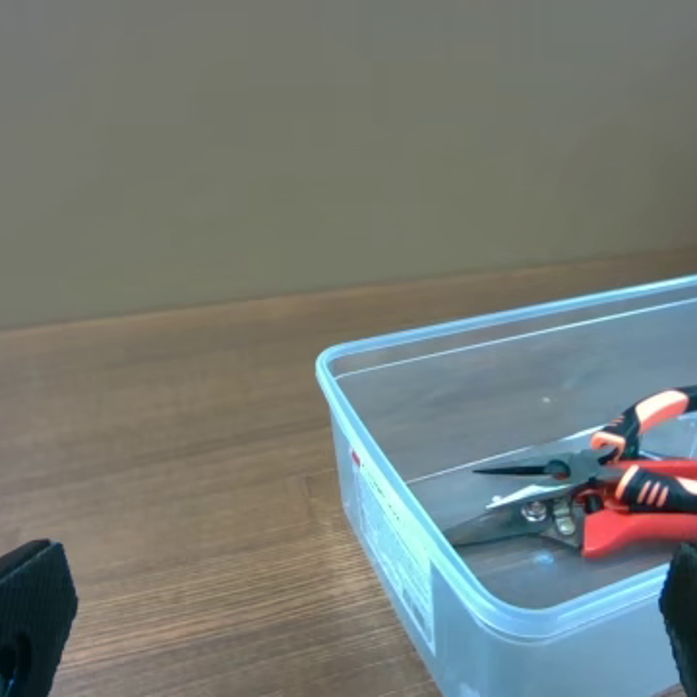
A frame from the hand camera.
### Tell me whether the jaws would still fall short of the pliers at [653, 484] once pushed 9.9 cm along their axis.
yes

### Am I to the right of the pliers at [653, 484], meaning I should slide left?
no

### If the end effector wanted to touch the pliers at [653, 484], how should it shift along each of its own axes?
right: 14.8 cm, down: 13.7 cm, forward: 19.6 cm

